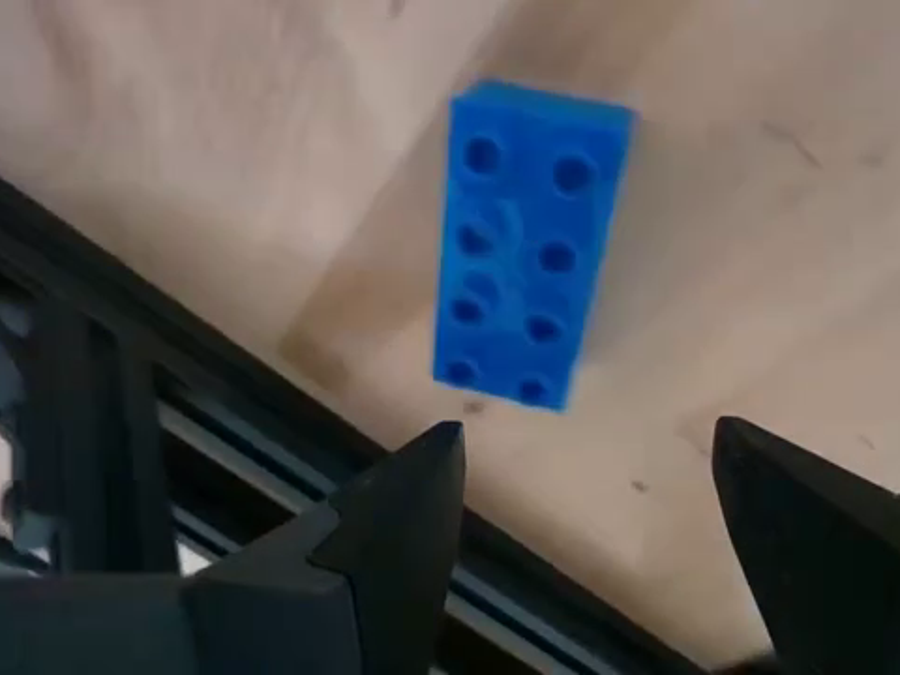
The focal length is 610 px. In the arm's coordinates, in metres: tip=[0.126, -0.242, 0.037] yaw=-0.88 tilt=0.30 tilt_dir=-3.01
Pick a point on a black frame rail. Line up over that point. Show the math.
Black frame rail: at (130, 467)
Spot straight below the gripper: (602, 312)
Error right in the picture ≈ -0.113 m
Error up in the picture ≈ -0.033 m
Picture right, in the arm's axes = (cos(yaw), sin(yaw)) = (cos(-0.88), sin(-0.88)) = (0.637, -0.771)
Picture up, in the arm's axes = (-sin(yaw), cos(yaw)) = (0.771, 0.637)
Move = error right × picture right + error up × picture up = -0.113 × (0.637, -0.771) + (-0.033) × (0.771, 0.637) = (-0.097, 0.066) m
Target = tip + move = (0.126, -0.242) + (-0.097, 0.066) = (0.029, -0.176) m
Length of the move = √((-0.097)² + 0.066²) = 0.117 m
Lined up to begin with (within 0.02 m)? 0.117 ≥ 0.02, so no
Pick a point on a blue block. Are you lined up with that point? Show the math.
Blue block: at (527, 244)
Spot straight below the gripper: (602, 312)
Error right in the picture ≈ -0.015 m
Error up in the picture ≈ 0.027 m
Picture right, in the arm's axes = (cos(yaw), sin(yaw)) = (cos(-0.88), sin(-0.88)) = (0.637, -0.771)
Picture up, in the arm's axes = (-sin(yaw), cos(yaw)) = (0.771, 0.637)
Move = error right × picture right + error up × picture up = -0.015 × (0.637, -0.771) + 0.027 × (0.771, 0.637) = (0.011, 0.029) m
Target = tip + move = (0.126, -0.242) + (0.011, 0.029) = (0.137, -0.213) m
Length of the move = √(0.011² + 0.029²) = 0.031 m
Lined up (within 0.02 m)? 0.031 ≥ 0.02, so no
